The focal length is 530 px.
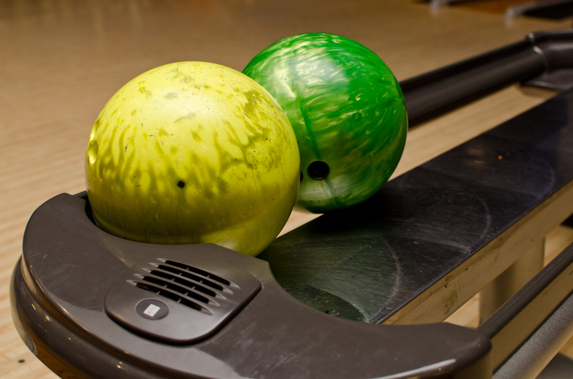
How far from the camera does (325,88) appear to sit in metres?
0.67

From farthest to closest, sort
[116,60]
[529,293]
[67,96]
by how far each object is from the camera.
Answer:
1. [116,60]
2. [67,96]
3. [529,293]

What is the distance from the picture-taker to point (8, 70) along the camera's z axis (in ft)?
10.9

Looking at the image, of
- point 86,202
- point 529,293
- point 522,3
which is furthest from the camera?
point 522,3

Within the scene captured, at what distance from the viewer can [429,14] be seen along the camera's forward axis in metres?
5.43

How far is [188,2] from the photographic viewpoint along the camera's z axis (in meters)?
6.22

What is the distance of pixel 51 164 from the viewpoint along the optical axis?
6.89 ft

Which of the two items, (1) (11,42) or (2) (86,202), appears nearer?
(2) (86,202)

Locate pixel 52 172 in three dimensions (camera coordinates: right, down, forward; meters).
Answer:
(-0.91, -0.07, 2.04)

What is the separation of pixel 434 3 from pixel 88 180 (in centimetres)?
601

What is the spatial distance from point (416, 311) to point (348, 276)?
96 mm

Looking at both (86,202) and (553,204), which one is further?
(553,204)

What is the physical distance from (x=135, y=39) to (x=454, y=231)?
395cm

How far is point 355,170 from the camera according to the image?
0.71 meters

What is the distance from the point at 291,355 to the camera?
42 cm

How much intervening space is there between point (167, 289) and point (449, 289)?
1.31ft

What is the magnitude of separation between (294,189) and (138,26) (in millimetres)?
4600

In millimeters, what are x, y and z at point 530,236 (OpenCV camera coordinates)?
(409, 78, 880)

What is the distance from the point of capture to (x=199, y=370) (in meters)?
0.41

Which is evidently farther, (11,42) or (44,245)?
(11,42)

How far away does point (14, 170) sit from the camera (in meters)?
2.03

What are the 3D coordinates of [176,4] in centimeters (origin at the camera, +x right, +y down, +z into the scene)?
(-128, -216, 612)

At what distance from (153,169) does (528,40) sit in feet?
4.58
